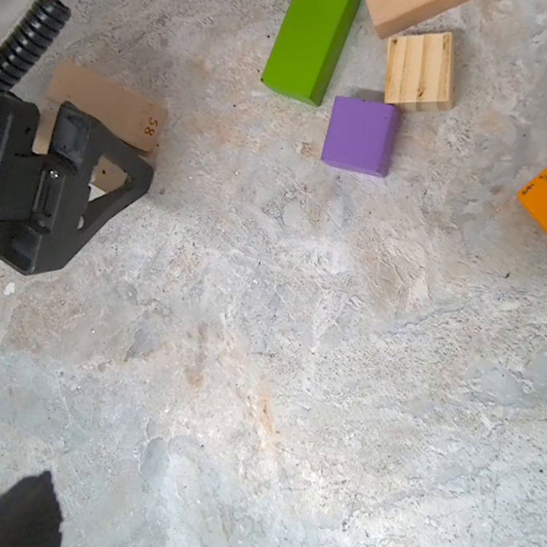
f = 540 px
Query: If the green bar and the small striped wood block at 419,70 swapped places, which way would the green bar have to move across the image, right or left?
Result: right
Query: If the photo were flipped upside down, which of the green bar or the purple cube at 361,136 would end up nearer the bottom edge?
Result: the green bar
Query: Which side should I shove the purple cube at 361,136 from, left or right, so it slides out of the frame across the closer side edge?
Result: left
Query: If y increases upward from the bottom of the image, is the y of the purple cube at 361,136 minus the y of the green bar positive or negative?
Result: negative
Query: Seen from the camera, in which direction would pushing the green bar sideways never bring it nearer to the small striped wood block at 419,70: right or left?
Result: left
